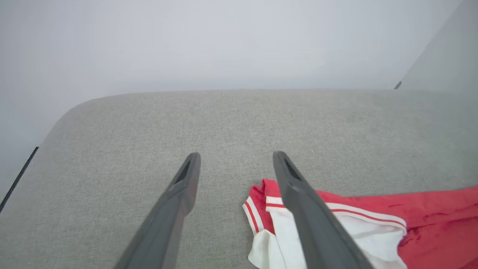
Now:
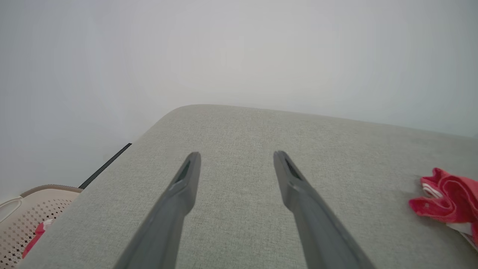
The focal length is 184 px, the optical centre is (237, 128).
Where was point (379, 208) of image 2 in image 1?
hidden
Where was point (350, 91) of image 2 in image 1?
[286, 51]
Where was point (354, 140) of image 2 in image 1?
[290, 134]
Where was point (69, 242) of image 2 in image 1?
out of view
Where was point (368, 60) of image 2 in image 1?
[304, 13]
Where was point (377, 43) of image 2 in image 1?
out of view
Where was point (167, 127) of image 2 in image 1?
[51, 161]
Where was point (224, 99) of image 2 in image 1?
[139, 77]
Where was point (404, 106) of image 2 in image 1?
[340, 61]
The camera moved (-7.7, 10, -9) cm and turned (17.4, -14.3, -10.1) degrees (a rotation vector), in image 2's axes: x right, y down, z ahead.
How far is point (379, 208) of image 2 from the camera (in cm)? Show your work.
Same point in image 1: hidden, so can't triangulate
Depth ≈ 22.6 cm
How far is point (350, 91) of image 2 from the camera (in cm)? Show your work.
Same point in image 1: (286, 51)
Lens distortion: small
Without the rotation = (286, 51) rotated by (-17.4, 14.3, 10.1) degrees = (343, 120)
Shift in y = 120 - 91 = 29 px
Pixels from centre = 120 - 128 = -8 px
Depth = (focal length × move down - pixels from centre × move ahead) / shift = (184 × 10 - (-8) × (-9)) / 29 = (1840 - 72) / 29 = 1768 / 29 = 61.0 cm
